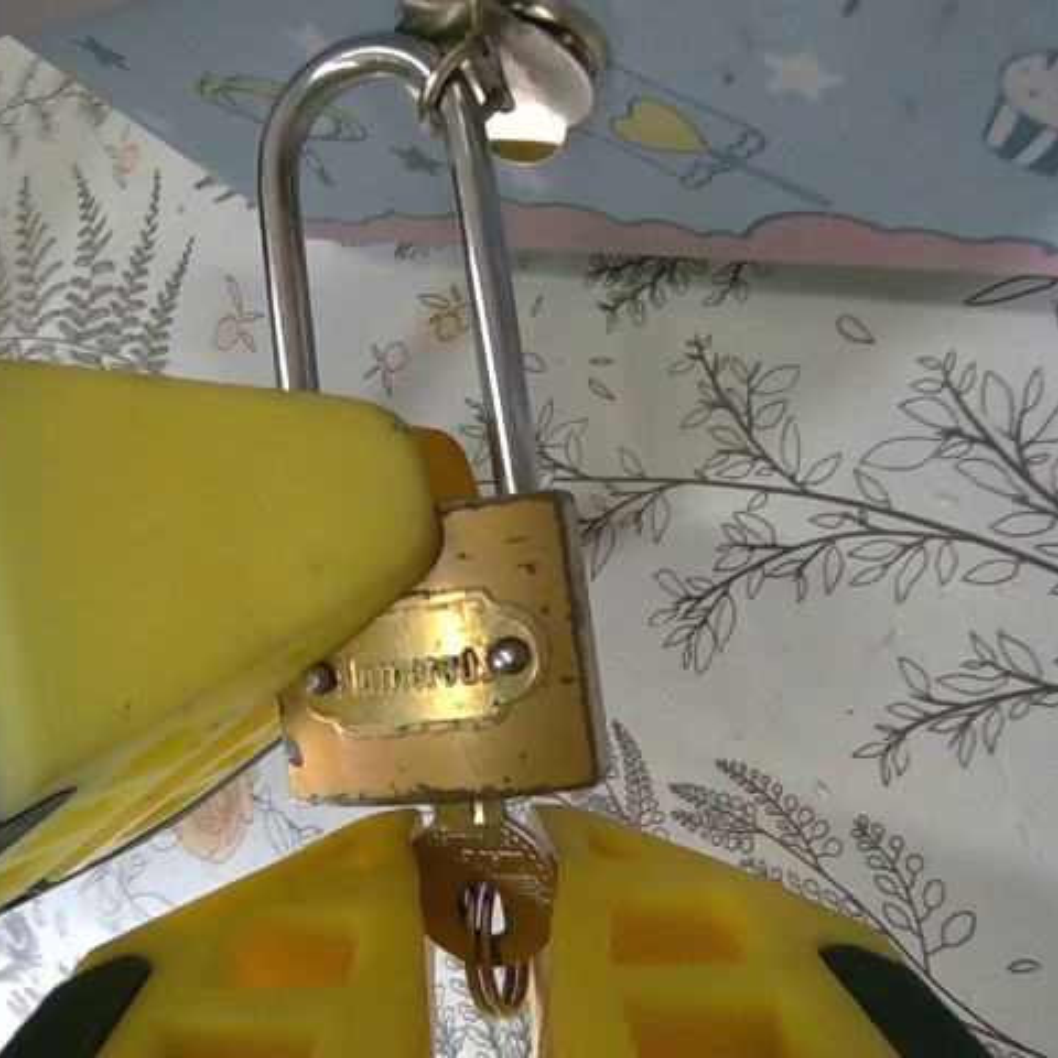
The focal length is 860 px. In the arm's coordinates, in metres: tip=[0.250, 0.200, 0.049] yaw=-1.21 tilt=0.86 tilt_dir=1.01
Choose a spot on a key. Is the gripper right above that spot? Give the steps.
Key: pixel (483, 865)
Spot straight below the gripper: (630, 818)
Gap right in the picture ≈ 0.007 m (measured parallel to the ground, though from here the point appears left of the landing spot)
Gap up in the picture ≈ 0.002 m
Picture right, in the arm's axes = (cos(yaw), sin(yaw)) = (cos(-1.21), sin(-1.21)) = (0.353, -0.936)
Picture up, in the arm's axes = (-sin(yaw), cos(yaw)) = (0.936, 0.353)
Move = gap right · picture right + gap up · picture up = 0.007 · (0.353, -0.936) + 0.002 · (0.936, 0.353) = (0.004, -0.006) m
New position = tip + move = (0.250, 0.200) + (0.004, -0.006) = (0.254, 0.194) m
Length of the move = √(0.004² + (-0.006)²) = 0.007 m
Lined up (within 0.02 m)? 0.007 < 0.02, so yes
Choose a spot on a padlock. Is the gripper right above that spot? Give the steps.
Padlock: pixel (444, 673)
Spot straight below the gripper: (630, 818)
Gap right in the picture ≈ 0.011 m (measured parallel to the ground, though from here the point appears left of the landing spot)
Gap up in the picture ≈ 0.018 m
Picture right, in the arm's axes = (cos(yaw), sin(yaw)) = (cos(-1.21), sin(-1.21)) = (0.353, -0.936)
Picture up, in the arm's axes = (-sin(yaw), cos(yaw)) = (0.936, 0.353)
Move = gap right · picture right + gap up · picture up = 0.011 · (0.353, -0.936) + 0.018 · (0.936, 0.353) = (0.021, -0.004) m
New position = tip + move = (0.250, 0.200) + (0.021, -0.004) = (0.271, 0.196) m
Length of the move = √(0.021² + (-0.004)²) = 0.021 m
Lined up (within 0.02 m)? 0.021 ≥ 0.02, so no
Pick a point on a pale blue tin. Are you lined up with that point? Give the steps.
Pale blue tin: pixel (818, 89)
Spot straight below the gripper: (630, 818)
Gap right in the picture ≈ 0.043 m
Gap up in the picture ≈ 0.071 m
Picture right, in the arm's axes = (cos(yaw), sin(yaw)) = (cos(-1.21), sin(-1.21)) = (0.353, -0.936)
Picture up, in the arm's axes = (-sin(yaw), cos(yaw)) = (0.936, 0.353)
Move = gap right · picture right + gap up · picture up = 0.043 · (0.353, -0.936) + 0.071 · (0.936, 0.353) = (0.082, -0.015) m
New position = tip + move = (0.250, 0.200) + (0.082, -0.015) = (0.332, 0.185) m
Length of the move = √(0.082² + (-0.015)²) = 0.083 m
Lined up (within 0.02 m)? 0.083 ≥ 0.02, so no
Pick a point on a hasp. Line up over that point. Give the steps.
Hasp: pixel (499, 45)
Spot straight below the gripper: (630, 818)
Gap right in the picture ≈ 0.019 m (measured parallel to the ground, though from here the point appears left of the landing spot)
Gap up in the picture ≈ 0.077 m
Picture right, in the arm's axes = (cos(yaw), sin(yaw)) = (cos(-1.21), sin(-1.21)) = (0.353, -0.936)
Picture up, in the arm's axes = (-sin(yaw), cos(yaw)) = (0.936, 0.353)
Move = gap right · picture right + gap up · picture up = 0.019 · (0.353, -0.936) + 0.077 · (0.936, 0.353) = (0.079, 0.009) m
New position = tip + move = (0.250, 0.200) + (0.079, 0.009) = (0.329, 0.209) m
Length of the move = √(0.079² + 0.009²) = 0.080 m
Lined up to begin with (within 0.02 m)? 0.080 ≥ 0.02, so no
